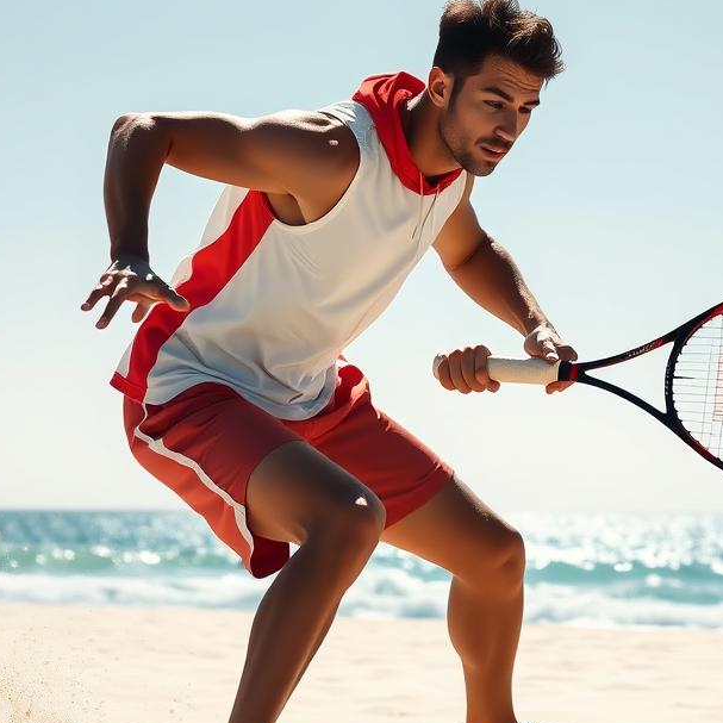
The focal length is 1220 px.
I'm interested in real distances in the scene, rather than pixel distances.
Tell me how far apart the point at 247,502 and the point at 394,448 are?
563mm

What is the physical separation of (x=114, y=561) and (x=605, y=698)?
19.1 meters

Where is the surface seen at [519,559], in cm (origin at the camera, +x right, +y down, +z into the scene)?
(39, 48, 294)

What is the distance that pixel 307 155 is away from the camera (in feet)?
8.28

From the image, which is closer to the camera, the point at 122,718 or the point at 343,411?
the point at 343,411

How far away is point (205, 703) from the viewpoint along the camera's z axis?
194 inches

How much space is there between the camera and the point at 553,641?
806cm

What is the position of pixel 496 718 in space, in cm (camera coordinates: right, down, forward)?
(33, 89, 297)

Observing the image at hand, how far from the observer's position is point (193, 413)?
262cm

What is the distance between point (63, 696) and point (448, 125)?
9.15ft

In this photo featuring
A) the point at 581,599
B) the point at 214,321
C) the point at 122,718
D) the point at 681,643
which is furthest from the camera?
the point at 581,599

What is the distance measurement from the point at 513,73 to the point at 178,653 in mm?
4721

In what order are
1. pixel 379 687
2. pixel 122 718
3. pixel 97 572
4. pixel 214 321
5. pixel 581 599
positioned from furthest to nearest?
pixel 97 572, pixel 581 599, pixel 379 687, pixel 122 718, pixel 214 321

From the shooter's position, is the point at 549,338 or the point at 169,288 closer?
the point at 169,288

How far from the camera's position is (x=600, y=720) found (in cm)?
465

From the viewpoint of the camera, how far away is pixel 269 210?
8.83 feet

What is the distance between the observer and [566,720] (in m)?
4.68

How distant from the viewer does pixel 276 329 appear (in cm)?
271

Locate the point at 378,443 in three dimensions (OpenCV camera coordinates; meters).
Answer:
(0.04, 0.20, 2.93)

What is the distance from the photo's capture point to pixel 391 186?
8.91 feet

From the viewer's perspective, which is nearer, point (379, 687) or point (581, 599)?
point (379, 687)

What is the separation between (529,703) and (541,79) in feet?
10.9

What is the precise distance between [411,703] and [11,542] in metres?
30.0
